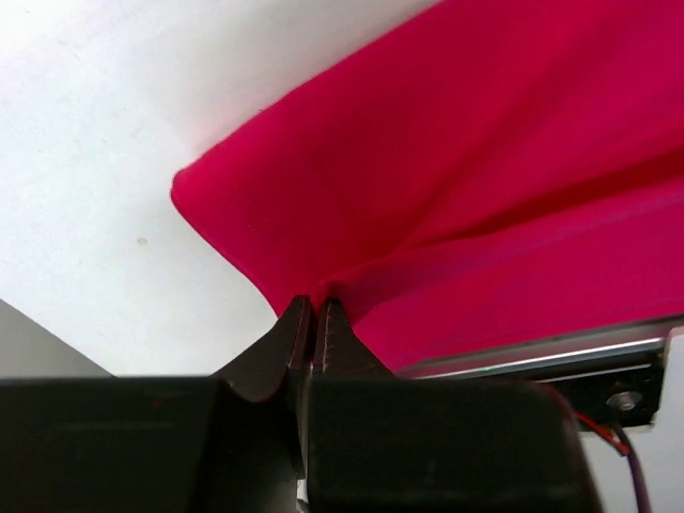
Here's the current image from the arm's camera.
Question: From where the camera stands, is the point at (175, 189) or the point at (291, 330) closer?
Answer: point at (291, 330)

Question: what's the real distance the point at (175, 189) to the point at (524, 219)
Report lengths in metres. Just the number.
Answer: 0.152

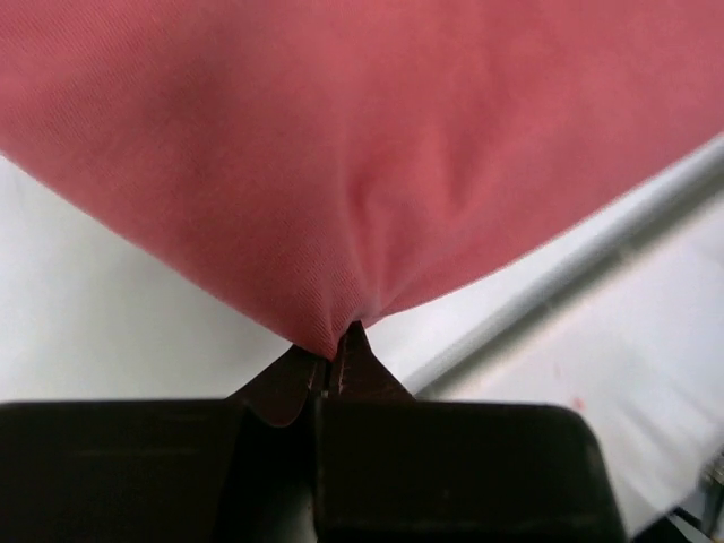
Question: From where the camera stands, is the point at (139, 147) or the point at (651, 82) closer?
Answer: point at (139, 147)

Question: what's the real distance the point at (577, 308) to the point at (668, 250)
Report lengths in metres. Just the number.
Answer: 0.075

